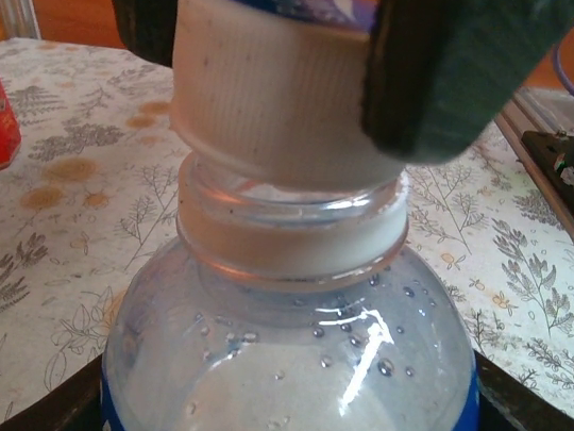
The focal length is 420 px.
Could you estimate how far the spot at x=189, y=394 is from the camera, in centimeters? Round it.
About 6 centimeters.
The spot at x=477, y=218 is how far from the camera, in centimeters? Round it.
Approximately 32 centimeters.
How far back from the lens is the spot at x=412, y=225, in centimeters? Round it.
It's 30 centimeters away.
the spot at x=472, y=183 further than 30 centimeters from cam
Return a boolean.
True
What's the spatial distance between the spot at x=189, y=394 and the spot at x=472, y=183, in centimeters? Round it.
Roughly 35 centimeters.
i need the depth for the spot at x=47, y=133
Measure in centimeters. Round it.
Somewhere near 38 centimeters.
